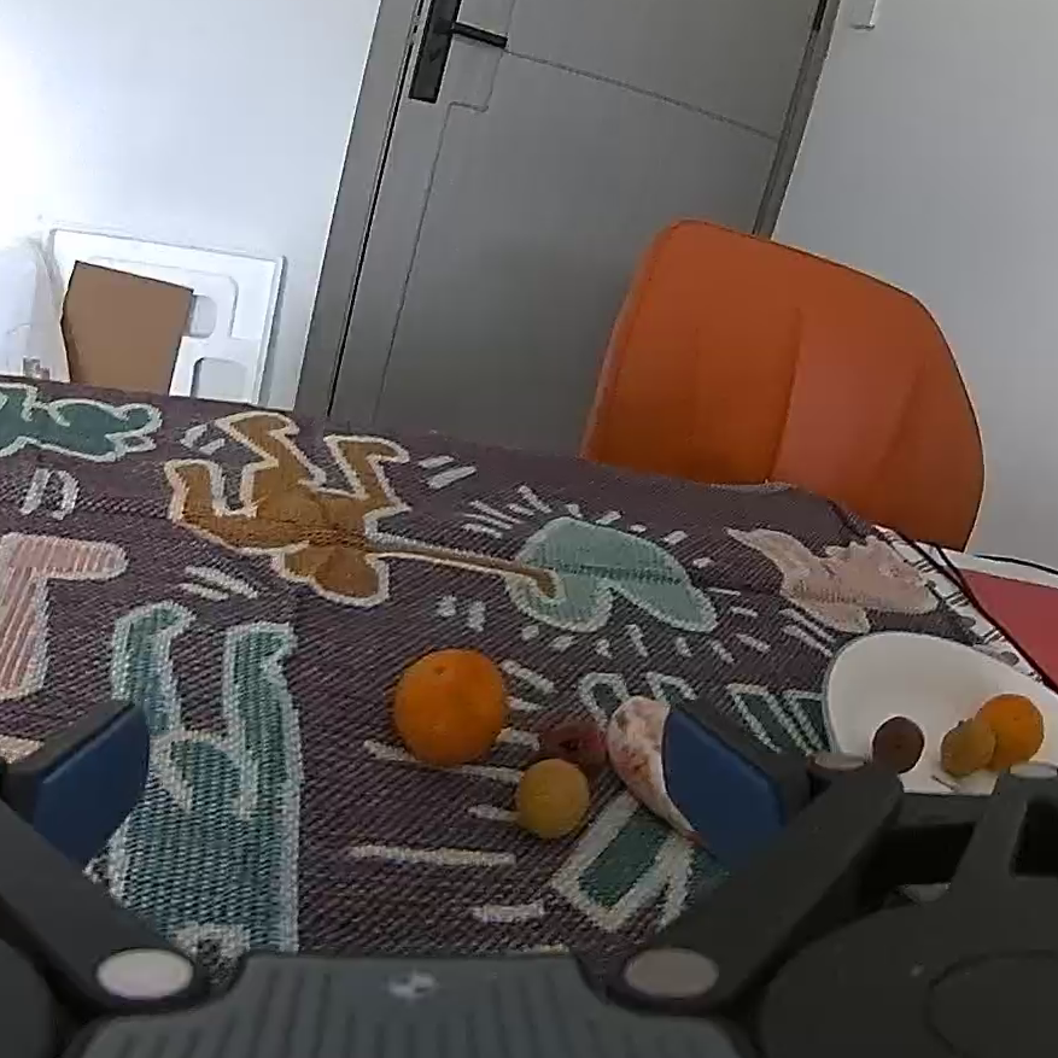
Tell me how far it is between the brown fruit at (965, 746) and the small round orange fruit at (450, 702). Answer in centimetres.
Answer: Somewhere around 25.3 cm.
Tell me how wide the small round orange fruit at (450, 702) is. Answer in centimetres.
Answer: My estimate is 4.0 cm.
Distance of the white plate from the lens (centimetres)?
Answer: Its depth is about 39.0 cm.
What depth would a depth sensor at the camera report for the brown fruit at (965, 746) (centimetres)?
Answer: Somewhere near 35.0 cm.
